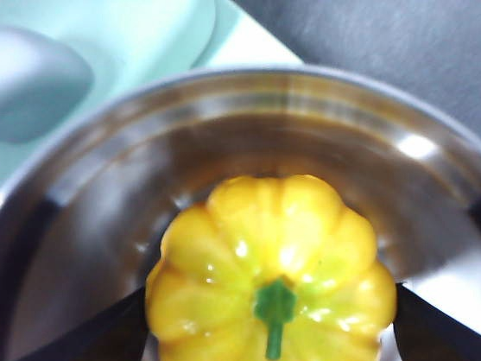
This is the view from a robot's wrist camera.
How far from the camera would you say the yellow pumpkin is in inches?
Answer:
3.9
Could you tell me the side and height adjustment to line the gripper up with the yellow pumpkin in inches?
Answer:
left 0.0, up 0.7
